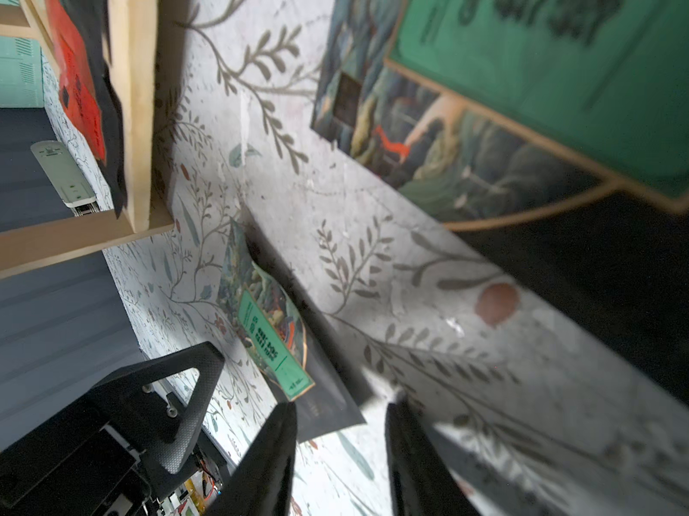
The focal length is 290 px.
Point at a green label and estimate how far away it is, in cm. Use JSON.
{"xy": [294, 380], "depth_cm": 12.9}
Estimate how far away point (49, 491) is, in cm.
13.4
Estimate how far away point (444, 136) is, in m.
0.055
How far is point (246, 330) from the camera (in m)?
0.150
